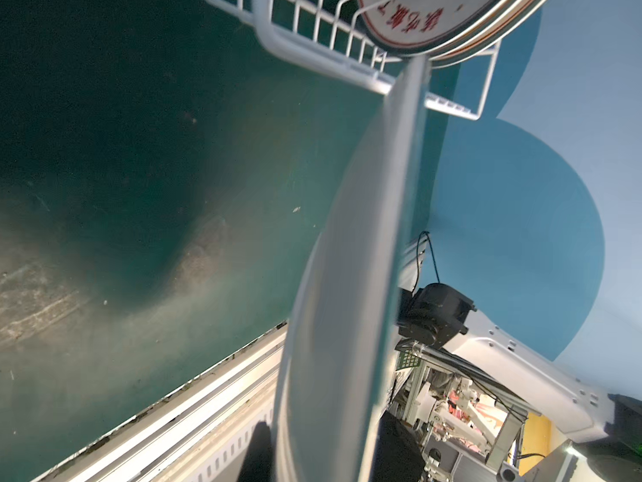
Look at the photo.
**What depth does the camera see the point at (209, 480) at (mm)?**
about 284 millimeters

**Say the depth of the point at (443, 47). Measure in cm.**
about 22.9 centimeters

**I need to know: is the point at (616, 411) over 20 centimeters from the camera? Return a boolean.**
true

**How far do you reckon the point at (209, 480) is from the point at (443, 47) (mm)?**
about 425 millimeters

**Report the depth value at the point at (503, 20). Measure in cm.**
about 21.7 centimeters

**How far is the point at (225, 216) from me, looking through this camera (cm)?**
about 22.7 centimeters

